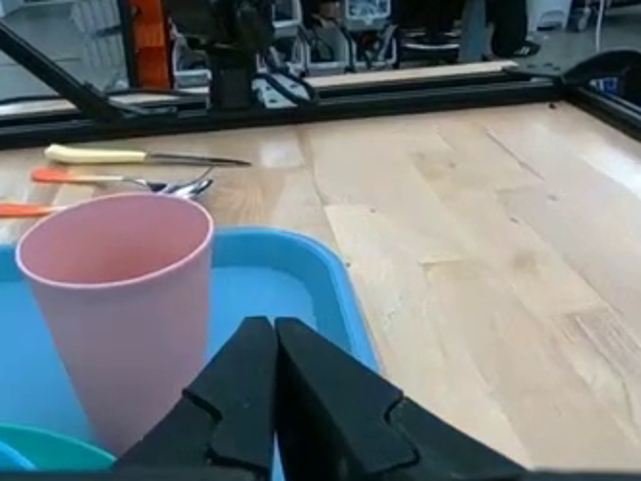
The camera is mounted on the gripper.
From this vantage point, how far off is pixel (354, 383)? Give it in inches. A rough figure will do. 3
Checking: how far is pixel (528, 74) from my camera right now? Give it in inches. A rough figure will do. 29
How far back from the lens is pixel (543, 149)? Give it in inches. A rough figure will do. 23
